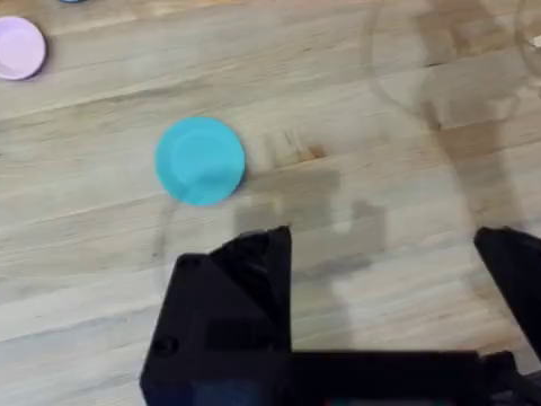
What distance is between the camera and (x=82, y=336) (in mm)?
545

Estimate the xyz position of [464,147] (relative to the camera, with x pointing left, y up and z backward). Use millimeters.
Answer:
(-269, 77, -555)

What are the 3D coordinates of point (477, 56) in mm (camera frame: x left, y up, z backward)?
(-286, 202, -556)

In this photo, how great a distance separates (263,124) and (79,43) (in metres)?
0.259

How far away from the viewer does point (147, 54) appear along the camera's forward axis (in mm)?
549

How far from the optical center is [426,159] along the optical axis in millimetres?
554

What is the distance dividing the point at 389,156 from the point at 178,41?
320mm

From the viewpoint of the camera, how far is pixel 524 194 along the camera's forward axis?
1.821 ft

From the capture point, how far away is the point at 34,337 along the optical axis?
54.4 cm

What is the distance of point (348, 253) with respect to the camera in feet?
1.808

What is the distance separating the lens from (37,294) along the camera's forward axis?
0.544 metres

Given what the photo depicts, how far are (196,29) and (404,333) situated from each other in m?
0.494

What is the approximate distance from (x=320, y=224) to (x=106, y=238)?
0.924 feet

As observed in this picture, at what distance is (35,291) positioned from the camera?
1.786ft

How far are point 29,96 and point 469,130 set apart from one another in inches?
23.05

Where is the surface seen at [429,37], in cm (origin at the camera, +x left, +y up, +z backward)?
(-21.9, 22.6, -55.5)

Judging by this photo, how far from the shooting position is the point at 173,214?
54.8 centimetres

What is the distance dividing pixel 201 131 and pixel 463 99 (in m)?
0.361
